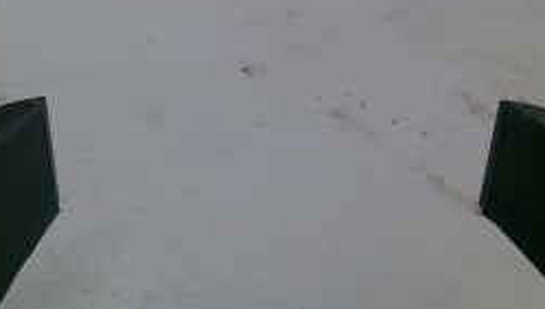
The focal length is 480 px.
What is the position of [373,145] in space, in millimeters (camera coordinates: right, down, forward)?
(43, -4, 211)

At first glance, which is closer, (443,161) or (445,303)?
(445,303)

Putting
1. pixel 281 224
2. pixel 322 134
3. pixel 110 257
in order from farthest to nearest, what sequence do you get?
pixel 322 134 → pixel 281 224 → pixel 110 257

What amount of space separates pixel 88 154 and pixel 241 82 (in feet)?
0.281

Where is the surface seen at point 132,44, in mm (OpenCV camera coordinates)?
(-74, -57, 240)

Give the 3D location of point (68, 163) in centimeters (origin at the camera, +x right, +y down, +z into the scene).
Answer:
(-7.6, 0.3, 17.1)

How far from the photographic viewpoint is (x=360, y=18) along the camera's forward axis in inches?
12.18

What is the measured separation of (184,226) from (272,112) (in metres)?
0.077

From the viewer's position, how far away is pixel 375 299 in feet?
0.503

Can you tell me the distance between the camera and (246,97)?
8.76 inches

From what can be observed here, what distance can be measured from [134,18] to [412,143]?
16.5 centimetres

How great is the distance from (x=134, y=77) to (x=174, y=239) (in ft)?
0.315

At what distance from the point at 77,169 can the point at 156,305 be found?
0.063 meters

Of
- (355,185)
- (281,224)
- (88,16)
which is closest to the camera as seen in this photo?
(281,224)

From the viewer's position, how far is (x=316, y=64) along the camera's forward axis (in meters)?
0.255

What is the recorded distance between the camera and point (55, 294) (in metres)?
0.133

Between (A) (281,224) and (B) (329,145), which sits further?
(B) (329,145)

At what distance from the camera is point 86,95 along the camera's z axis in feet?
0.666

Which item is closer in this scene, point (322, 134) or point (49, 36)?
point (322, 134)

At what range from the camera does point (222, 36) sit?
262 millimetres

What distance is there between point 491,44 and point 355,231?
7.85 inches

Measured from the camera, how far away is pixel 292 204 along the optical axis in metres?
0.176

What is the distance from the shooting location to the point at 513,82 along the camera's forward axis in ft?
0.906
